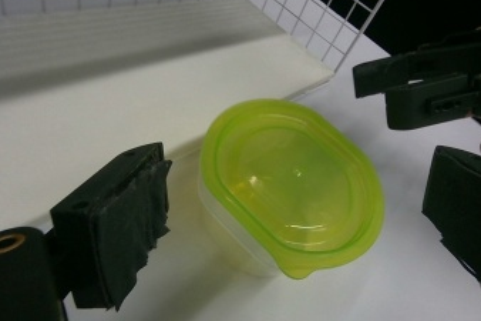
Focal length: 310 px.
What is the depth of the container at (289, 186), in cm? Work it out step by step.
Real span ~ 10.2 cm
Edges: (226, 110), (362, 254)
Span in the image = sqrt((362 - 226)**2 + (254 - 110)**2) = 198 px
Depth = focal length * real span / span in the image = 310 * 10.2 / 198 = 16.0 cm
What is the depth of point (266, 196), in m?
0.16
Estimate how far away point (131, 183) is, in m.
0.08
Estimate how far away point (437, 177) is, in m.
0.09
